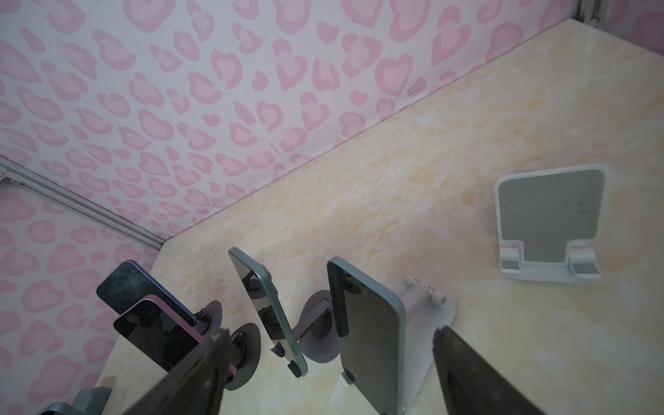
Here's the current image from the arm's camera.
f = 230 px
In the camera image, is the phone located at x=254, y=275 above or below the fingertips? Above.
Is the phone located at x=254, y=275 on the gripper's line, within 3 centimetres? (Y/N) N.
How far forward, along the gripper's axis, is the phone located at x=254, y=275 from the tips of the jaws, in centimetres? 9.4 centimetres.
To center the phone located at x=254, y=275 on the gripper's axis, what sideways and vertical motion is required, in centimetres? Left: 6.3 centimetres and down: 5.2 centimetres.
